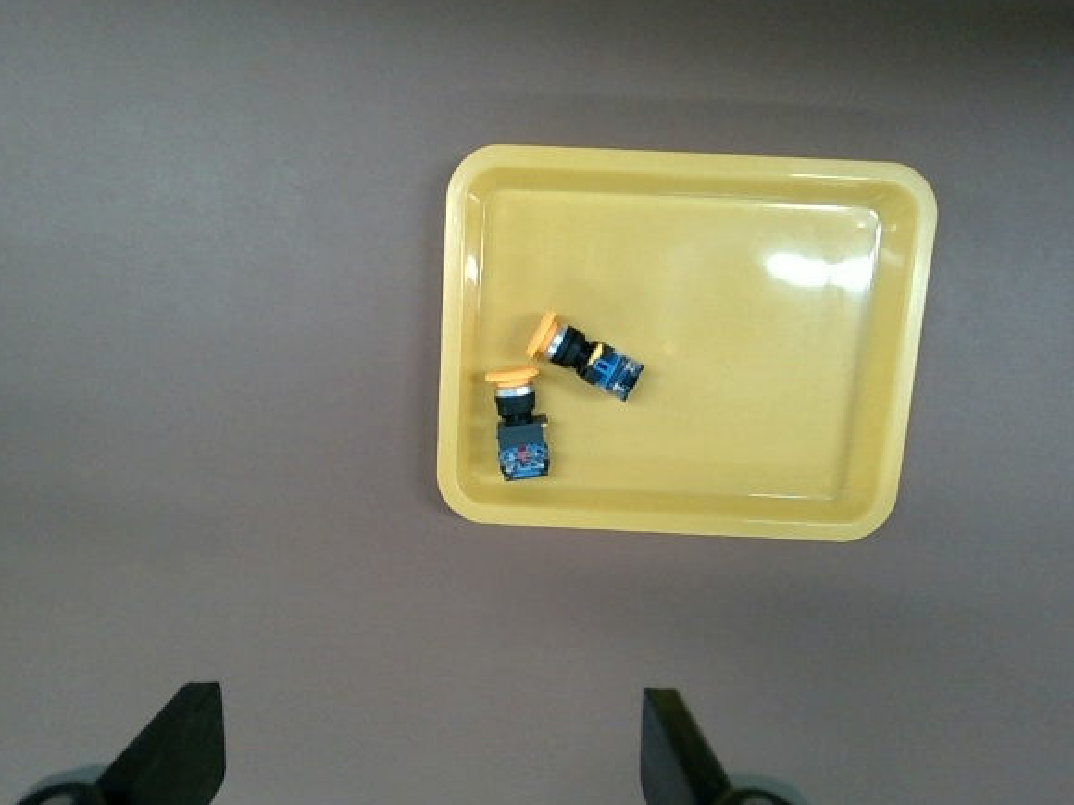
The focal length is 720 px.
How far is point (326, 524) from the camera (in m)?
0.561
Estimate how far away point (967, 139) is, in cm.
49.7
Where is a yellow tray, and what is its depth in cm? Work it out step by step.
Location: (760, 278)
Opposite edges: (443, 332), (914, 353)
Span in the image = √((914 - 443)² + (353 - 332)²) = 471 px
True span ≈ 33.2 cm
Depth = focal length · true span / span in the image = 720 · 33.2 / 471 = 50.8 cm
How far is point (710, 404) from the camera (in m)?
0.535
